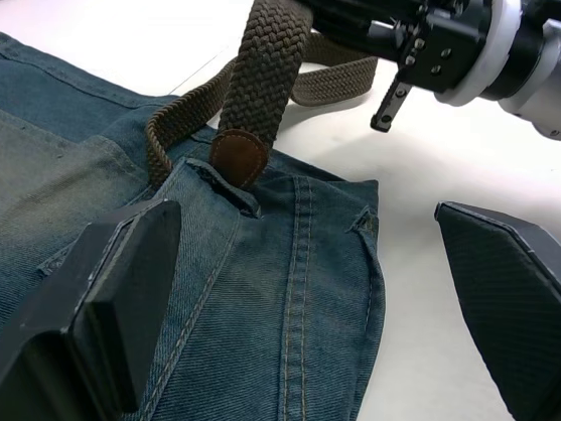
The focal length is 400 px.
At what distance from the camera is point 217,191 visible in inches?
9.08

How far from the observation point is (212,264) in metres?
0.194

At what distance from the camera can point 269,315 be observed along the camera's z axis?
0.184 m

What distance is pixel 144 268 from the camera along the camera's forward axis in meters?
0.072

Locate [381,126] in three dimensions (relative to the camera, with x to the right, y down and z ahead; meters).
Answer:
(0.072, -0.060, 0.284)

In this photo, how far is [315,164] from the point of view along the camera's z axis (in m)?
0.305

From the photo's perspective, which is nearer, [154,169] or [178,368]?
[178,368]

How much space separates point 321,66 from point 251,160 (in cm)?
21.2

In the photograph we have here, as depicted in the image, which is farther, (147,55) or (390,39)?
(147,55)

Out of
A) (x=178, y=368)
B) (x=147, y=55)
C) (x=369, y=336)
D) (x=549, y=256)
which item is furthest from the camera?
(x=147, y=55)

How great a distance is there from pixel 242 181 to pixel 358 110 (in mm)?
190

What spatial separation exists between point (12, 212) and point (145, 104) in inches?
5.52

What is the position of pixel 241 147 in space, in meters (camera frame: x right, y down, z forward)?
(-0.023, -0.036, 0.226)

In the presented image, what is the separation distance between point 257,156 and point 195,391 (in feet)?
0.421

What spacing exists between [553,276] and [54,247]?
19.8cm

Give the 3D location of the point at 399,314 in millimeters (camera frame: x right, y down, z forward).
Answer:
(64, 57, 215)

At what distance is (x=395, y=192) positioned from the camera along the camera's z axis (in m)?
0.294

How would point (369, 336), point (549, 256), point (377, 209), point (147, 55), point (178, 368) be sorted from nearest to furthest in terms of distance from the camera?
point (549, 256) → point (178, 368) → point (369, 336) → point (377, 209) → point (147, 55)

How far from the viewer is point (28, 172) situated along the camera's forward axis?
0.764ft

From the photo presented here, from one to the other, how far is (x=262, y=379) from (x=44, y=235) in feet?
0.419

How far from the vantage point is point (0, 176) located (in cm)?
22.6

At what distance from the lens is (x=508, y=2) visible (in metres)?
0.197

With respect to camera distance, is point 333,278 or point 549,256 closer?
point 549,256
